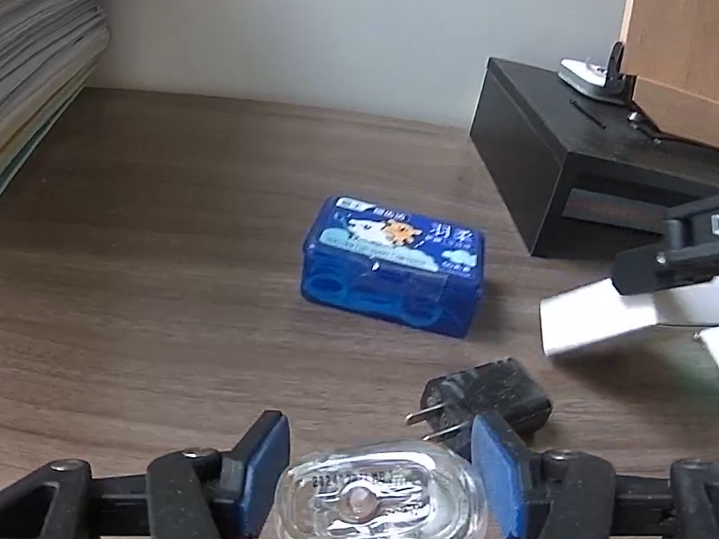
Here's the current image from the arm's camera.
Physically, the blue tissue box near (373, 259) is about 8.7 centimetres in length.
